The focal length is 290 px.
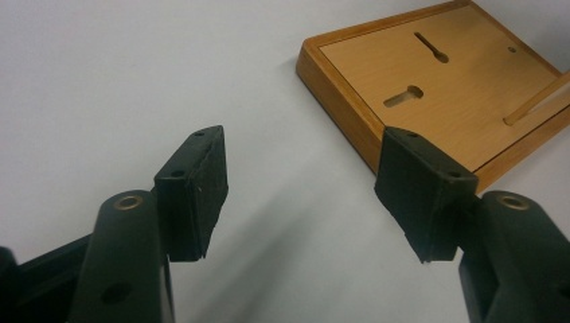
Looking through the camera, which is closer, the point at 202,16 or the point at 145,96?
the point at 145,96

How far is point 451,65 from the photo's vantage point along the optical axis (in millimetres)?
192

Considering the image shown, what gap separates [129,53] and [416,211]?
0.17 meters

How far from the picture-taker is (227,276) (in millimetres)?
120

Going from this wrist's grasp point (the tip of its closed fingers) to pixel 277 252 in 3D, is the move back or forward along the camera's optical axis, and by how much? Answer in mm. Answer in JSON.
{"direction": "forward", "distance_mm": 21}

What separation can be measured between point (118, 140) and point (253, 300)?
98 mm

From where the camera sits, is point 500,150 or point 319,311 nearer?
point 319,311

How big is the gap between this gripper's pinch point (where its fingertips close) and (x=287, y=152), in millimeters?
50

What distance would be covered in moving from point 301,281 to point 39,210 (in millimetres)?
113

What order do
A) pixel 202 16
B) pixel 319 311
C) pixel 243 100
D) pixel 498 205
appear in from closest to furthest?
pixel 498 205 → pixel 319 311 → pixel 243 100 → pixel 202 16

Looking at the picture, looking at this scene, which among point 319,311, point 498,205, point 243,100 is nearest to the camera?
point 498,205

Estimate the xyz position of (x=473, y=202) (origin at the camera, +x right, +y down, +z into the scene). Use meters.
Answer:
(0.049, 0.011, 0.075)

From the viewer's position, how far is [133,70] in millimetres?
166

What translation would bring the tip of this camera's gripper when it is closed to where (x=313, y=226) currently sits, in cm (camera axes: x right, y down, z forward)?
(0.9, 3.6, 3.1)

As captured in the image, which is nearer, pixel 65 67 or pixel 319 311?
pixel 319 311

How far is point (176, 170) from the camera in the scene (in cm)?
7.6

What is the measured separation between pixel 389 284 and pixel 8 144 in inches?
7.19

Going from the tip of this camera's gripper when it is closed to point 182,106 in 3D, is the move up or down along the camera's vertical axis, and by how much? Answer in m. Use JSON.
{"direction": "up", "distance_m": 0.025}

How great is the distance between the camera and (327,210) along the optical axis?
0.474 ft

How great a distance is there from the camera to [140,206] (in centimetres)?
7.2

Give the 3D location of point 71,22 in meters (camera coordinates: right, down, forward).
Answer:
(-0.129, -0.085, 0.175)

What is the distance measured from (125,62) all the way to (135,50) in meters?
0.01

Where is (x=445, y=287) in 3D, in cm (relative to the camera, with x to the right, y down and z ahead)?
(7.5, 5.9, 13.6)

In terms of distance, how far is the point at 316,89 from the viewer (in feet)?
0.57

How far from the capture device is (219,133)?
9.9 cm

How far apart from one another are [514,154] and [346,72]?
0.10 m

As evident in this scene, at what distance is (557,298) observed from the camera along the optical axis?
0.05 meters
